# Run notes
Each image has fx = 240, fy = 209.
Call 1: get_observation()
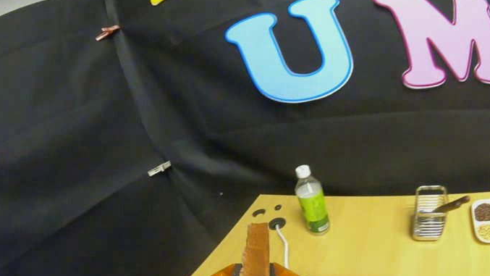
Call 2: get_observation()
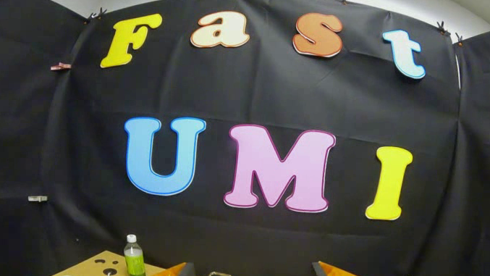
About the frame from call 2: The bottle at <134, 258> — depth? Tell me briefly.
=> The bottle at <134, 258> sits about 23 inches away.
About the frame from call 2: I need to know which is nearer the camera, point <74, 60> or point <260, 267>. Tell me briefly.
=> Should be point <260, 267>.
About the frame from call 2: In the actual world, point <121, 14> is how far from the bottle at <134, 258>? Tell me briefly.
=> About 51 inches apart.
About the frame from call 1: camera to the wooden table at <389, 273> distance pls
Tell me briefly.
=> Somewhere near 13 inches.
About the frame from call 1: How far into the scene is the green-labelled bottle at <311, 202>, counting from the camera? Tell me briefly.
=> I'd estimate 20 inches.
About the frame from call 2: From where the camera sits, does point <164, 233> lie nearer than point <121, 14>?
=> Yes.
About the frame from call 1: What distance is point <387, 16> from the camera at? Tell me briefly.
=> About 16 inches from the camera.
